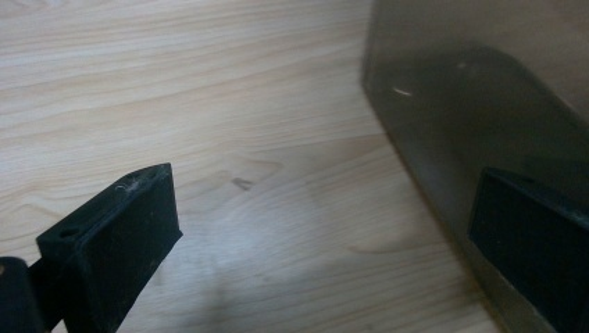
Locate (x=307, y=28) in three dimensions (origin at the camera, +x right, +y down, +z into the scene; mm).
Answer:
(9, -101, 218)

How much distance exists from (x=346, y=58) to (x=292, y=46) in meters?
0.038

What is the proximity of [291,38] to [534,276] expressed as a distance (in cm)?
19.3

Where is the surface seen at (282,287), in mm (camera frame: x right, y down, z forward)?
(-5, 50, 123)

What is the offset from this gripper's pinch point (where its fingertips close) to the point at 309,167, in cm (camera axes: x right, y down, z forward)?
(-0.2, -0.7, 4.2)

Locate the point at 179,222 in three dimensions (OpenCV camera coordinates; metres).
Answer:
(-0.052, 0.025, 0.135)

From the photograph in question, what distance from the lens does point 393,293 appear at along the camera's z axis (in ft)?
0.409

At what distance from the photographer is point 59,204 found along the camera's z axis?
137 millimetres

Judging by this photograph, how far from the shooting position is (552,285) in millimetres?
65

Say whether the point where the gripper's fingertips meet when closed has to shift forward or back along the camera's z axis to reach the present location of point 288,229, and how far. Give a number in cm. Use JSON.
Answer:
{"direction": "forward", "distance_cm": 2.3}

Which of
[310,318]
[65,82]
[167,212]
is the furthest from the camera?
[65,82]

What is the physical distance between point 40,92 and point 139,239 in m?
0.162

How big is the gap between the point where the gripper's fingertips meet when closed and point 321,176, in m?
0.039

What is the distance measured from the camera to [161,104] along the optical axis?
173 millimetres

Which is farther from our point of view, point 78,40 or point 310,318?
point 78,40

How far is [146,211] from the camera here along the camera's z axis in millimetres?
73

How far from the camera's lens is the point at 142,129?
0.533 feet

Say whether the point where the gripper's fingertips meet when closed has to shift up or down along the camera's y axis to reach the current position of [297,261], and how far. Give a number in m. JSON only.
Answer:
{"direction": "down", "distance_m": 0.033}

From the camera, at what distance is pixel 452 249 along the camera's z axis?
13.6 cm

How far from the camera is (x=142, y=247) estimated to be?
7.2 cm

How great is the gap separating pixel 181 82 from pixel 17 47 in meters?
0.111

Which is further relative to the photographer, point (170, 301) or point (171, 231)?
point (170, 301)

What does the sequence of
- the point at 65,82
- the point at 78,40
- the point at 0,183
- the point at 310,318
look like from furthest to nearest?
the point at 78,40, the point at 65,82, the point at 0,183, the point at 310,318

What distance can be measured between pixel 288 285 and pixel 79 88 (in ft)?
0.541

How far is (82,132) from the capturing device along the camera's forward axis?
159 millimetres

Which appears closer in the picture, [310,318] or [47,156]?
[310,318]

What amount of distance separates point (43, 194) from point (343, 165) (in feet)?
0.473
